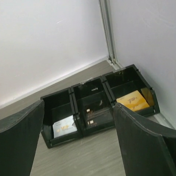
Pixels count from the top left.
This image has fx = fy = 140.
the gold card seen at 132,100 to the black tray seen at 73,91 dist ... 20.8 cm
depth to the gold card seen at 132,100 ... 49.9 cm
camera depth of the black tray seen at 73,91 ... 50.3 cm
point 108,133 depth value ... 46.0 cm
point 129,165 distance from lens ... 10.3 cm
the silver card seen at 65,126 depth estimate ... 49.7 cm
